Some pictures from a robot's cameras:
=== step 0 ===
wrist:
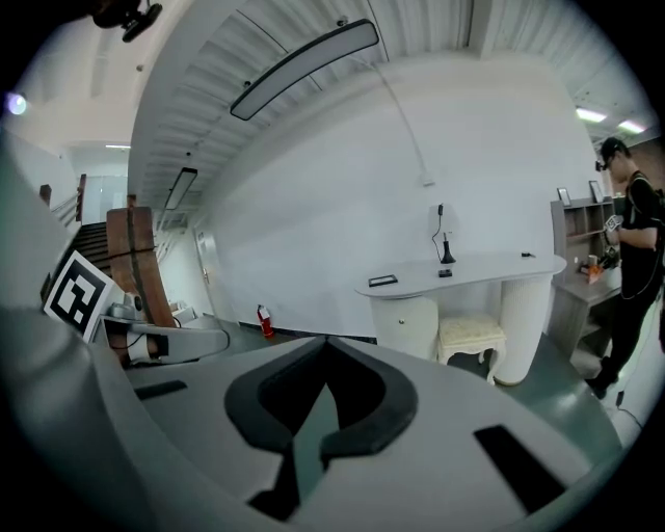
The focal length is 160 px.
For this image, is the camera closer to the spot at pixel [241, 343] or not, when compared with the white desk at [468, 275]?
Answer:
no
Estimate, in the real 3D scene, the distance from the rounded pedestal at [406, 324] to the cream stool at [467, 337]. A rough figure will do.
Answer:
1 foot
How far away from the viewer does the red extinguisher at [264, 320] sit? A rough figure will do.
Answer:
6 feet
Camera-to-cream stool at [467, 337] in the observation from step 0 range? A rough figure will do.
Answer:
2 feet
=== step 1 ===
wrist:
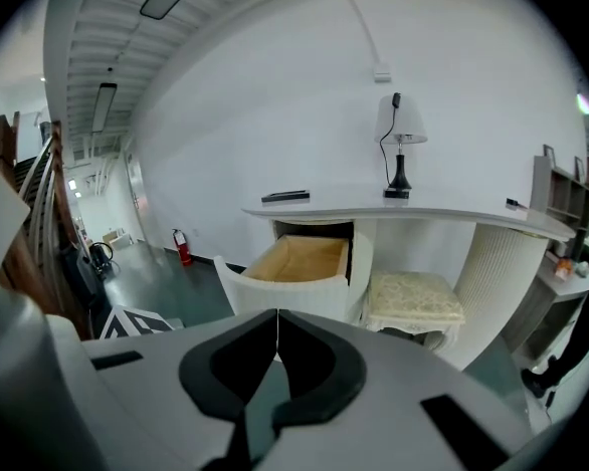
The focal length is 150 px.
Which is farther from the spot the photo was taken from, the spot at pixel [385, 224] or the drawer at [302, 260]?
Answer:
the spot at pixel [385, 224]
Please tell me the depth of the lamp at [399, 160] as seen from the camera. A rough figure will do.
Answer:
2 feet
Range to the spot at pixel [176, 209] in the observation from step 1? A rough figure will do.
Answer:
5 feet
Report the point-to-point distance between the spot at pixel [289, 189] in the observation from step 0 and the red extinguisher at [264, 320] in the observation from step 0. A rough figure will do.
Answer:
5 feet
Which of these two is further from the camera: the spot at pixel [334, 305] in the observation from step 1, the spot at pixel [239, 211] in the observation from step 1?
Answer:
the spot at pixel [239, 211] in the observation from step 1
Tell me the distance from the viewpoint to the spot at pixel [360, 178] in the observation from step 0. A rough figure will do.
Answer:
4 feet
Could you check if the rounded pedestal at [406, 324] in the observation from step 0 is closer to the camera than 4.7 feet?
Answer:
yes
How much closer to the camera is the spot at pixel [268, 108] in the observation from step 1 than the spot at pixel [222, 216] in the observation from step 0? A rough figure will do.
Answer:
5 feet
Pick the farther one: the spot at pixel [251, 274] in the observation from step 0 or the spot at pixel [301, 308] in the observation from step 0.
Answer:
the spot at pixel [251, 274] in the observation from step 0
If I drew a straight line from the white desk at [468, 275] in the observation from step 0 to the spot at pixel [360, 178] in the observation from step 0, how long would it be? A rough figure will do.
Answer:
3 feet
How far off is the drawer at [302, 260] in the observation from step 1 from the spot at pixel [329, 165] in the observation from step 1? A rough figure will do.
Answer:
2 feet
